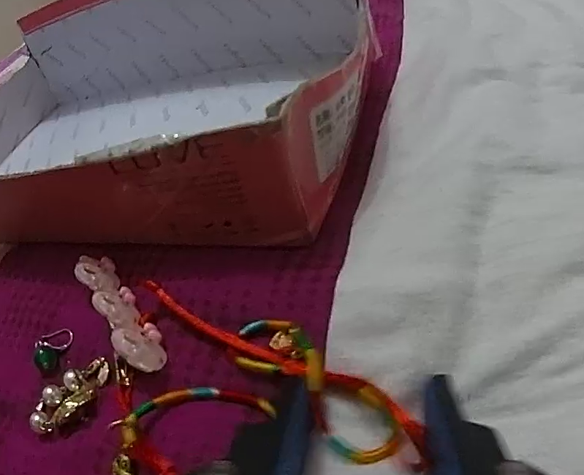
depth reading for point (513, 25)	0.241m
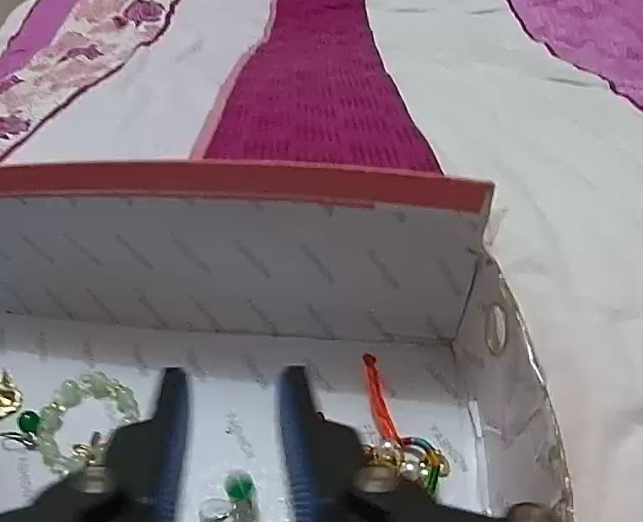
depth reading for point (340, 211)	0.181m
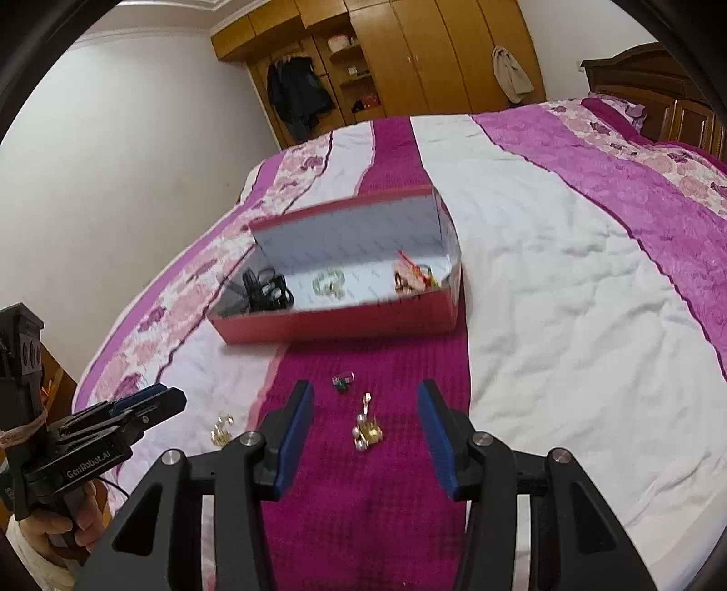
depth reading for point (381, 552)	0.119m
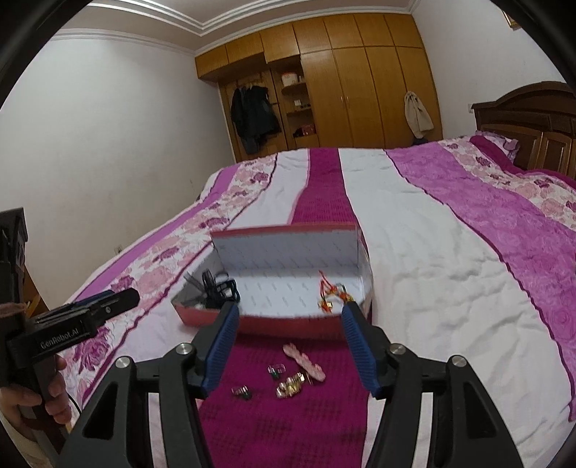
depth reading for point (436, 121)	1.982m
